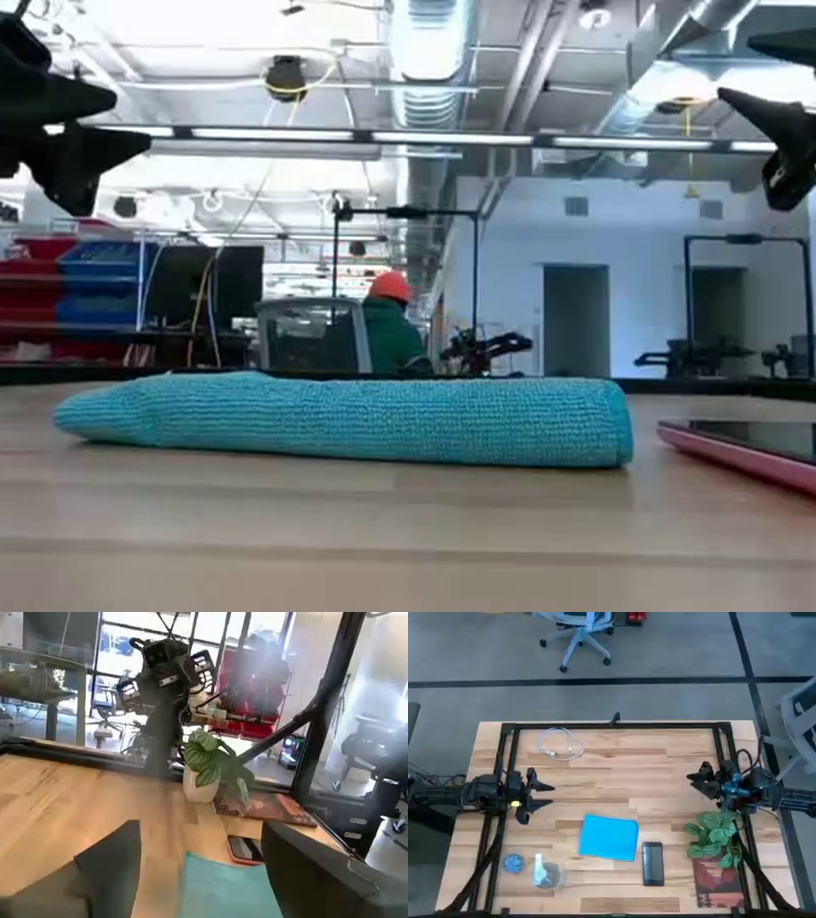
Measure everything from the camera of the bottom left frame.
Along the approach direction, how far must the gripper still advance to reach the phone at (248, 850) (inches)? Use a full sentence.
Projected onto the approach axis, the distance from the fingertips to the phone at (248, 850) comes to 12.1 in.

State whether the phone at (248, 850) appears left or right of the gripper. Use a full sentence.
From the hand's current position, the phone at (248, 850) is to the right.

